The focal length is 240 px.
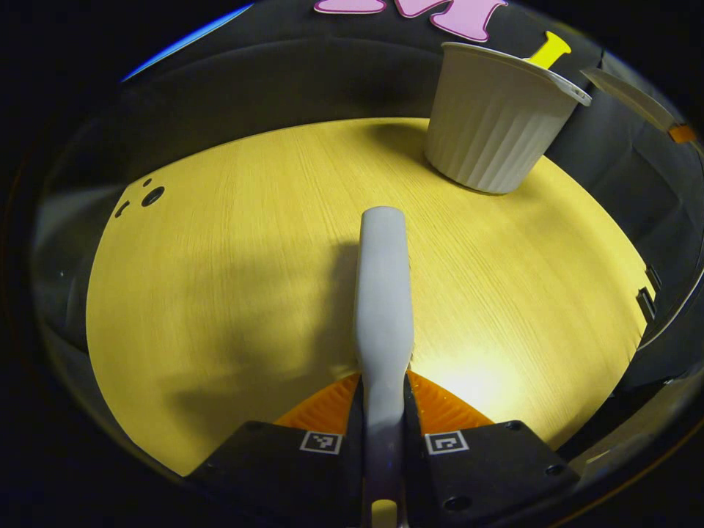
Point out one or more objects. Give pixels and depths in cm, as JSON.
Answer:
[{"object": "broom", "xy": [383, 293], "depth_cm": 12.9}]

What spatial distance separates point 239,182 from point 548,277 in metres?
0.444

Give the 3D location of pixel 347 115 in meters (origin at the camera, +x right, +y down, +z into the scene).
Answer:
(-0.022, -0.344, 0.391)

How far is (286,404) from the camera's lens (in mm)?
151

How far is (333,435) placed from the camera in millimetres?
67

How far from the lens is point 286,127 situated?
38.2 centimetres

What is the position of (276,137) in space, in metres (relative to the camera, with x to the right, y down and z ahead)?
(-0.153, -0.271, 0.371)

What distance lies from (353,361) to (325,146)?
0.364 m

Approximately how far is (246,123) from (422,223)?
37.0cm

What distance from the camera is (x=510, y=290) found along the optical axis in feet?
0.687

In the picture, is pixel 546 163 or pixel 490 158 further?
pixel 546 163

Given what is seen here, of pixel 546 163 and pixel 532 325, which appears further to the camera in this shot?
pixel 546 163

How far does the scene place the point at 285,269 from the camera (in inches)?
8.66

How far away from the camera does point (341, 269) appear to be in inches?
8.73

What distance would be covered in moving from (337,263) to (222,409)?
0.193m

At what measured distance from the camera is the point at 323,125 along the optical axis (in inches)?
15.71

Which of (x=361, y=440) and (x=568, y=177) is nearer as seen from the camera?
(x=361, y=440)

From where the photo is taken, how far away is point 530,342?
0.175 metres
